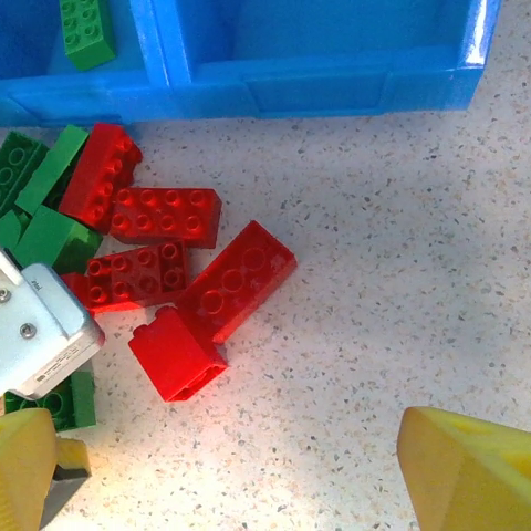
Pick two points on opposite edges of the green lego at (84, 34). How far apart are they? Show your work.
Real span: about 3.5 cm
Edges: (63, 37), (112, 31)
Apparent span = sqrt((112 - 63)^2 + (37 - 31)^2) = 49 px
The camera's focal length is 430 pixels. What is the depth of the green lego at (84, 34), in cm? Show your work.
Depth = focal length * real span / apparent span = 430 * 3.5 / 49 = 30.7 cm
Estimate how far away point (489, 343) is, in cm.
21.2
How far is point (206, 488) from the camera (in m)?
0.230
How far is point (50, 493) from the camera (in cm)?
18.7
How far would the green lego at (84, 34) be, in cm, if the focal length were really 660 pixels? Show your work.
Depth = focal length * real span / apparent span = 660 * 3.5 / 49 = 47.1 cm
